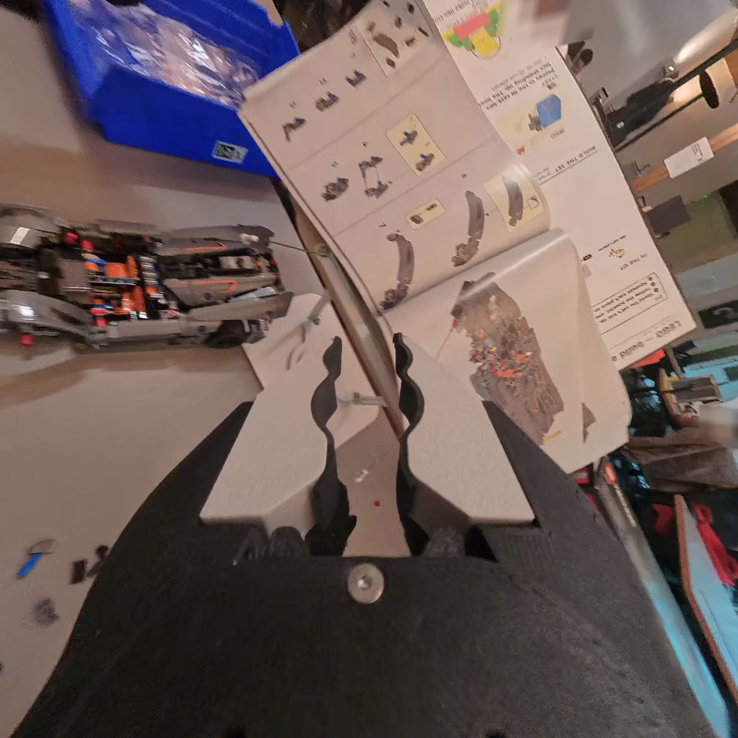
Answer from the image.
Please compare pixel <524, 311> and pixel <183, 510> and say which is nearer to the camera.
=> Pixel <183, 510>.
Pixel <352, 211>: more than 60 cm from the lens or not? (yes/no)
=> No.
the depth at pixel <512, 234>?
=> 28.8 cm.
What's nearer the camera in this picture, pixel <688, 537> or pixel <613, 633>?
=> Pixel <613, 633>.
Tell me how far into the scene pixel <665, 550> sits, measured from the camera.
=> 203.9 cm.
